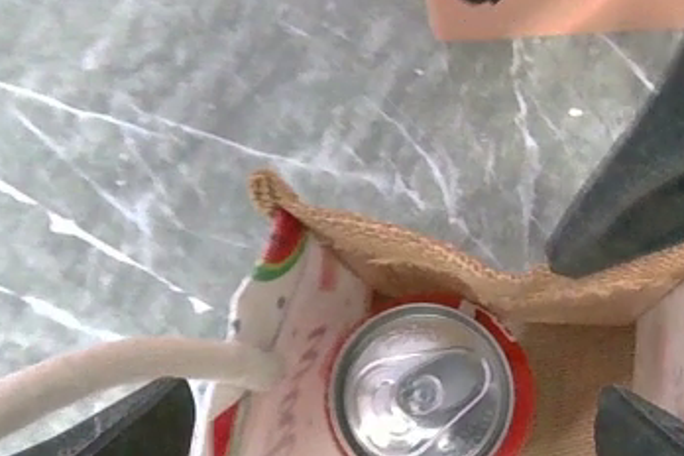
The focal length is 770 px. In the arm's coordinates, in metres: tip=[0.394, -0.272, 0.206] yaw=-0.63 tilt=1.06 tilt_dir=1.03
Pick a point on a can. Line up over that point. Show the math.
Can: pixel (431, 382)
Going straight down, the gripper lands at: (448, 420)
Gap right in the picture ≈ -0.004 m
Gap up in the picture ≈ 0.011 m
Picture right, in the arm's axes = (cos(yaw), sin(yaw)) = (cos(-0.63), sin(-0.63)) = (0.808, -0.589)
Picture up, in the arm's axes = (-sin(yaw), cos(yaw)) = (0.589, 0.808)
Move = gap right * picture right + gap up * picture up = -0.004 * (0.808, -0.589) + 0.011 * (0.589, 0.808) = (0.003, 0.011) m
Goal = tip + move = (0.394, -0.272) + (0.003, 0.011) = (0.397, -0.261) m
Distance to move = sqrt(0.003^2 + 0.011^2) = 0.011 m
Lined up before the move (within 0.02 m)? 0.011 < 0.02, so yes
